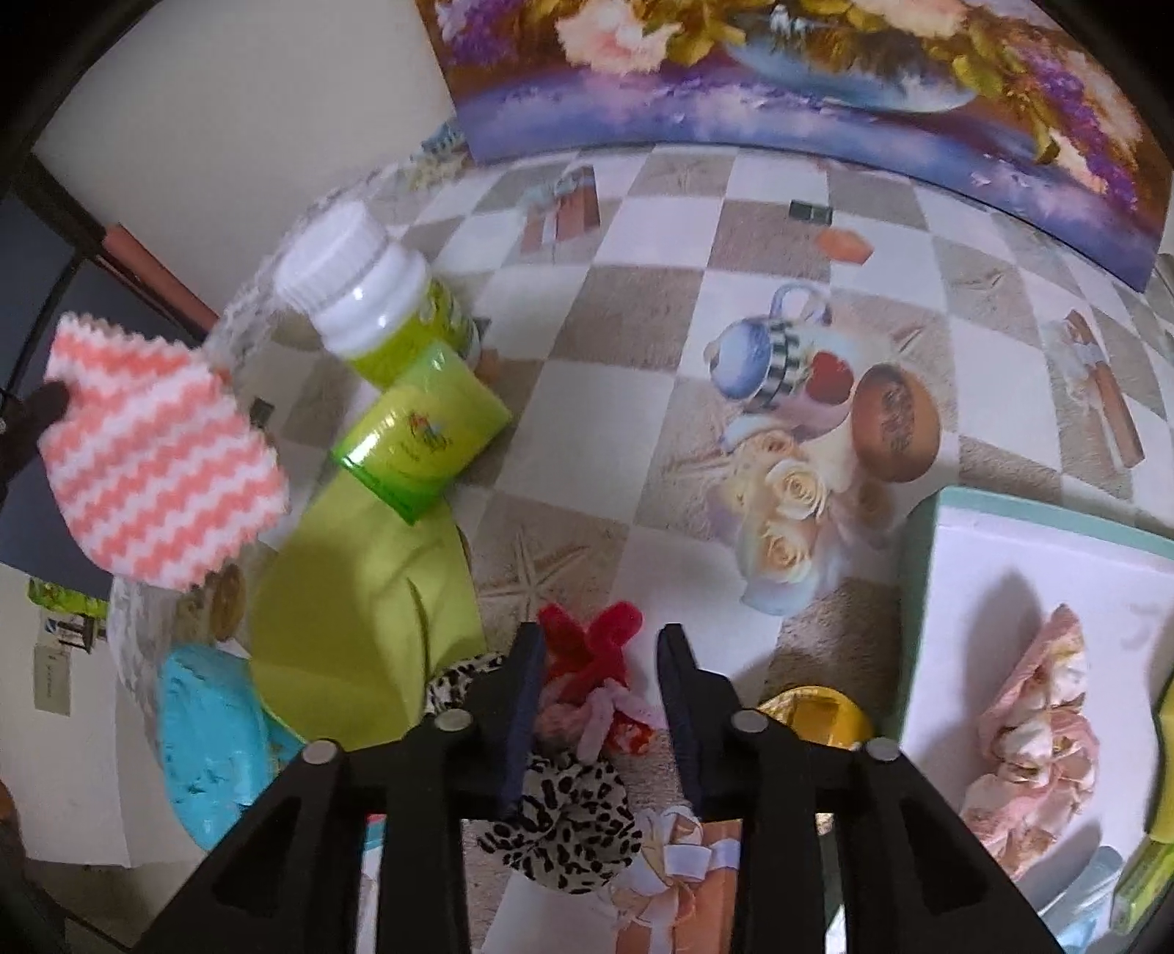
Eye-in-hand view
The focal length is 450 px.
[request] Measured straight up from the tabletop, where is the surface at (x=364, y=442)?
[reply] 1.7 inches
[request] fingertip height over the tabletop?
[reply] 1.0 inches
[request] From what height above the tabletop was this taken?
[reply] 6.1 inches
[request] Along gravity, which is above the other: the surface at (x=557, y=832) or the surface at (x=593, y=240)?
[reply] the surface at (x=557, y=832)
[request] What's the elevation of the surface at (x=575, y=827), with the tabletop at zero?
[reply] 1.4 inches
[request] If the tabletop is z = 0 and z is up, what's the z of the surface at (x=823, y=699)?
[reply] 0.7 inches
